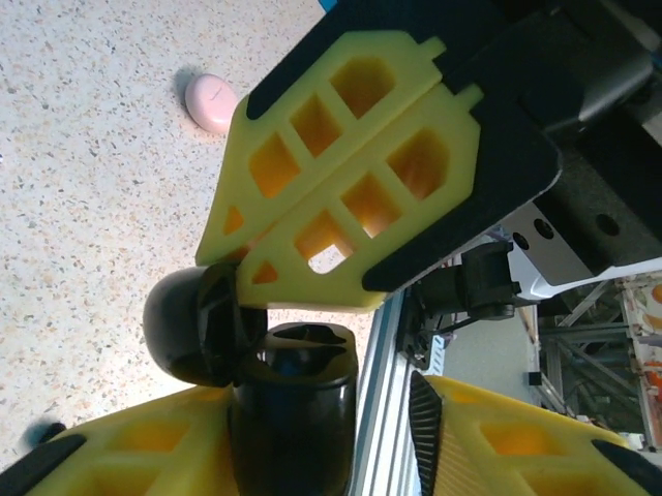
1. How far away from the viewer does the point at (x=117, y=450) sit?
Somewhere near 6.8 centimeters.
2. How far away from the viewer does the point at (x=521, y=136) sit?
Somewhere near 6.5 centimeters.
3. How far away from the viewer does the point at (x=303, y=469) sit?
Somewhere near 6.7 centimeters.
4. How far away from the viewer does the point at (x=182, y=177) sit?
Somewhere near 31.4 centimeters.
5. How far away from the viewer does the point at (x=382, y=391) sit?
Somewhere near 45.0 centimeters.
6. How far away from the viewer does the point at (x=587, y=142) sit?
Somewhere near 8.4 centimeters.
